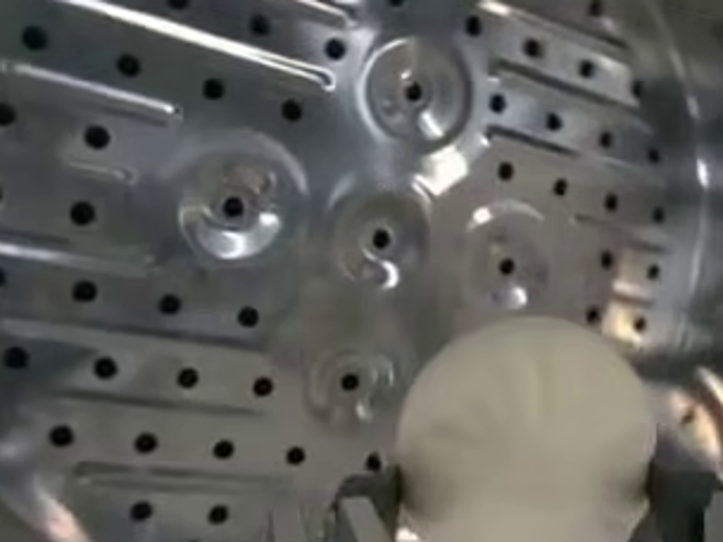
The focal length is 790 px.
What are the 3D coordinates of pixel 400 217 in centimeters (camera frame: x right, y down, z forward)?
(1.5, -1.9, 27.9)

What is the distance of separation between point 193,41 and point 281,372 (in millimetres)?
109

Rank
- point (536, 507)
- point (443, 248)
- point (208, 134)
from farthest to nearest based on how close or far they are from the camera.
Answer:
point (443, 248)
point (208, 134)
point (536, 507)

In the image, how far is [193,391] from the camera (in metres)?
0.267

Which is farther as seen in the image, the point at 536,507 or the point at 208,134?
the point at 208,134

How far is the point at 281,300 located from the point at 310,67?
0.253 ft

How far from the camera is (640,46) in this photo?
301 mm

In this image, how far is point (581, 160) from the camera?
302mm

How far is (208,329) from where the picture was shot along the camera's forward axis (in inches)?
10.42

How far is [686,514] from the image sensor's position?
0.619ft

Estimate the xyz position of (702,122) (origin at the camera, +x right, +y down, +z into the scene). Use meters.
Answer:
(0.139, -0.061, 0.304)

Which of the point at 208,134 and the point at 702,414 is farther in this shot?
the point at 702,414

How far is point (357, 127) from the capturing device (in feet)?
0.889

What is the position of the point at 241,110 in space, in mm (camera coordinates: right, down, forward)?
(-37, -50, 259)

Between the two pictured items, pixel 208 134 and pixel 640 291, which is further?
pixel 640 291

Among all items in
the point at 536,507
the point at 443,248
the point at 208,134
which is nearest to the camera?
the point at 536,507

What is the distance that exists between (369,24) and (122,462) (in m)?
0.164

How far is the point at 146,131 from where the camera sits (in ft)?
0.821

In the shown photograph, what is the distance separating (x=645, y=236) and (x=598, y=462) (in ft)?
0.402

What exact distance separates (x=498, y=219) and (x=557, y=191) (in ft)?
0.100

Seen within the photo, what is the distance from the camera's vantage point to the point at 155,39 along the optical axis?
249 millimetres

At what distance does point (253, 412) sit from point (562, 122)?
0.157 m

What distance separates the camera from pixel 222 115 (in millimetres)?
257
